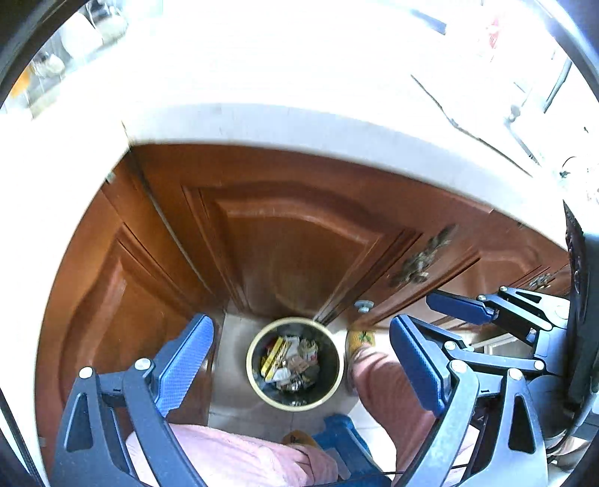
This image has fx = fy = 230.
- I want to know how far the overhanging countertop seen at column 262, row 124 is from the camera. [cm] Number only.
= 12.6
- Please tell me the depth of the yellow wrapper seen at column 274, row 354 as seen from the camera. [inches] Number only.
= 26.3
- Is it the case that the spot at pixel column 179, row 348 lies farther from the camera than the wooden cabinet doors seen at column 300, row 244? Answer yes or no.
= No.
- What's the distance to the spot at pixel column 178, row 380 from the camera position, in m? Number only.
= 0.075
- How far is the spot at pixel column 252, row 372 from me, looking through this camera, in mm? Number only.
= 505
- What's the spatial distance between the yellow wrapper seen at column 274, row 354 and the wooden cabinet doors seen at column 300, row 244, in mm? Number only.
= 517
